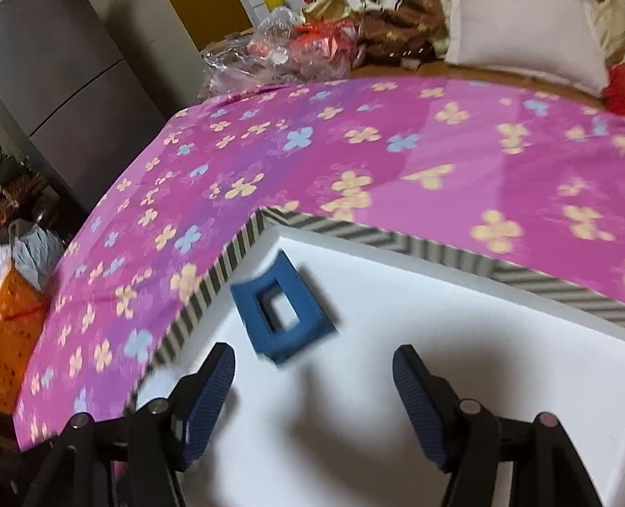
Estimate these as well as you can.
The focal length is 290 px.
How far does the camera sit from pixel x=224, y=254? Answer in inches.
8.5

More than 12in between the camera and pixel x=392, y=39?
yes

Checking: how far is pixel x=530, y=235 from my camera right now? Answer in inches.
7.0

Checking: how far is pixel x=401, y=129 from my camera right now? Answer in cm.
31.4

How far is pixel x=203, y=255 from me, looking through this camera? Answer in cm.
27.8

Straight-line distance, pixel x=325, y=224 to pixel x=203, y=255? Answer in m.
0.141

